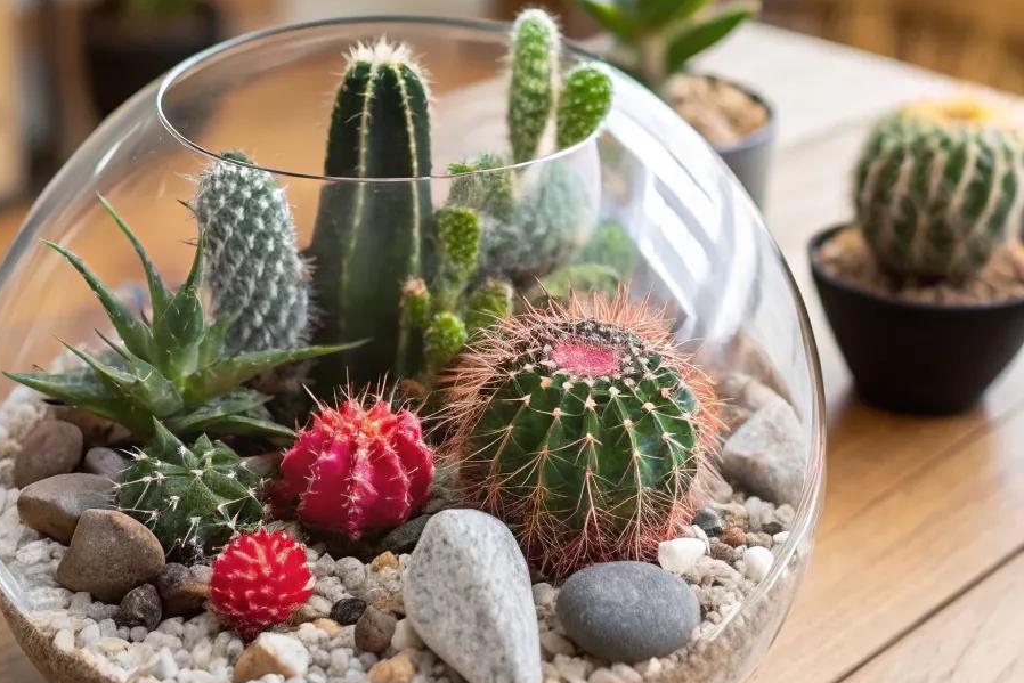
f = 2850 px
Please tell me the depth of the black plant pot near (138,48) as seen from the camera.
393.4 centimeters
